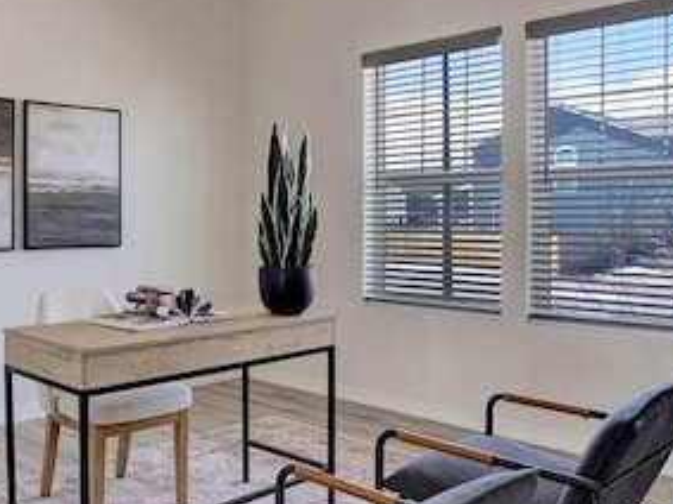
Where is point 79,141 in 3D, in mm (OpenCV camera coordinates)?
(-1596, -685, 4406)

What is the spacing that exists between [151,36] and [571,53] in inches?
104

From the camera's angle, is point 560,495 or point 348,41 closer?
point 560,495

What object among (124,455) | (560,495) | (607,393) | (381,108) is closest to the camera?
(560,495)

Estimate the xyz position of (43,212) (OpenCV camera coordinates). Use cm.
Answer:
(-175, -23, 424)

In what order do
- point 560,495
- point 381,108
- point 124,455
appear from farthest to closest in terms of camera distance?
point 381,108, point 124,455, point 560,495

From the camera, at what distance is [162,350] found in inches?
92.9

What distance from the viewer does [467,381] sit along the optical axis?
172 inches

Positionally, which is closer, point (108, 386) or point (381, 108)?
point (108, 386)

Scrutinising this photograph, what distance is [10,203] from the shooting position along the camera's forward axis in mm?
4081

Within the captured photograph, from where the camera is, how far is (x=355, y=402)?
4.79 m

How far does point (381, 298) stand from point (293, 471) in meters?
2.87

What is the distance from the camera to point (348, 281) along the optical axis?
16.1 feet

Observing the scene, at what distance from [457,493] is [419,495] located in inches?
37.5

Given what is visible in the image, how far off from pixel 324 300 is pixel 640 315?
1.98 m

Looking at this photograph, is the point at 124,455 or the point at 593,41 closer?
the point at 124,455

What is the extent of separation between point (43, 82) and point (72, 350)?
8.68 feet

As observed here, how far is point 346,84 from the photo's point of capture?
192 inches

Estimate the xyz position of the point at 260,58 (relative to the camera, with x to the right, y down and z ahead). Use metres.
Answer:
(-0.58, -1.43, 5.41)

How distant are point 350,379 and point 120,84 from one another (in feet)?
8.04

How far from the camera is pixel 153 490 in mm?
3181

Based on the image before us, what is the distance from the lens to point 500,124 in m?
4.21

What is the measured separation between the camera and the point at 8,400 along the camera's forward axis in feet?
8.31
